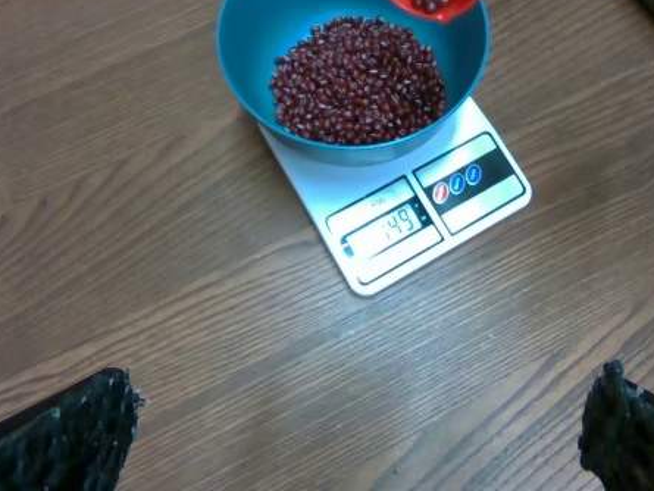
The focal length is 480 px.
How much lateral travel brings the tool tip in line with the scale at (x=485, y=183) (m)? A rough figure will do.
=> 0.09 m to the right
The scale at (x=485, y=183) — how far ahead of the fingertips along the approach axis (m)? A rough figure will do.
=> 0.26 m
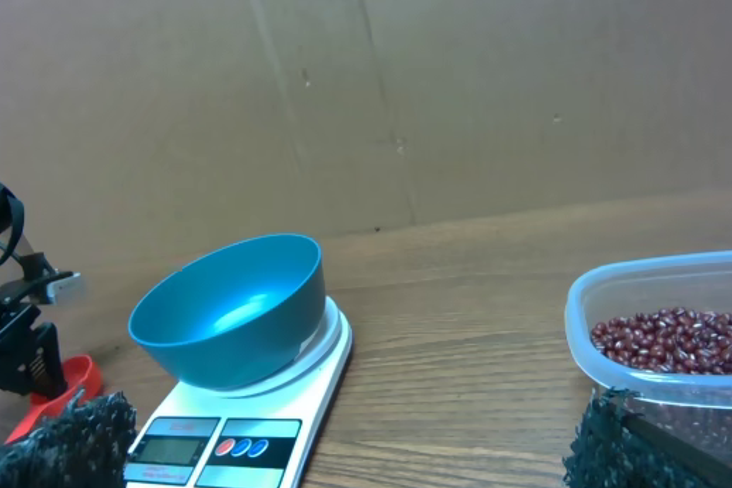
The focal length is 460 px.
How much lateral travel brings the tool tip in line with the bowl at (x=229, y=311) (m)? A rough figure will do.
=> 0.13 m to the left
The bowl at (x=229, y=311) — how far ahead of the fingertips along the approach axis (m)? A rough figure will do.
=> 0.32 m
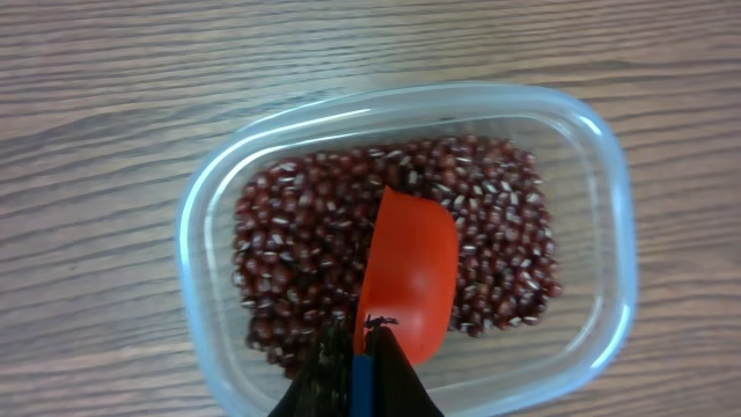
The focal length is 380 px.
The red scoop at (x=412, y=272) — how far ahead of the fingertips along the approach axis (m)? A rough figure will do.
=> 0.03 m
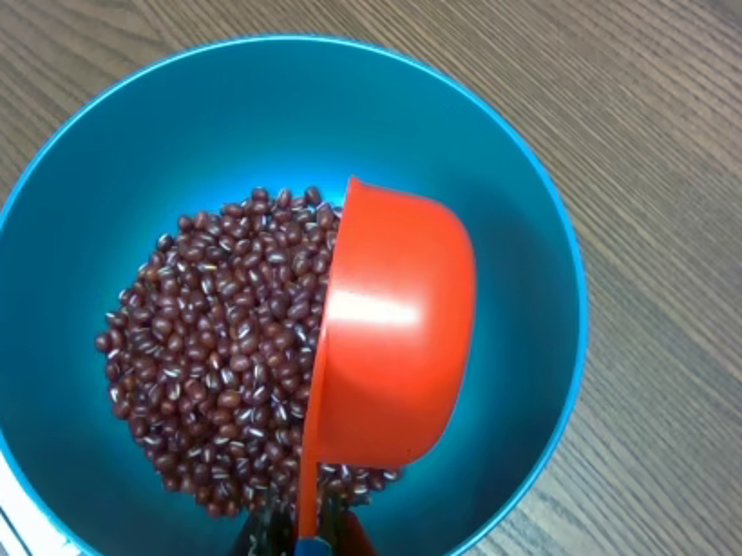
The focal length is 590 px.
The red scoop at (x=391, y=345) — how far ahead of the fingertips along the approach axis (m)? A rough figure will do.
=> 0.03 m
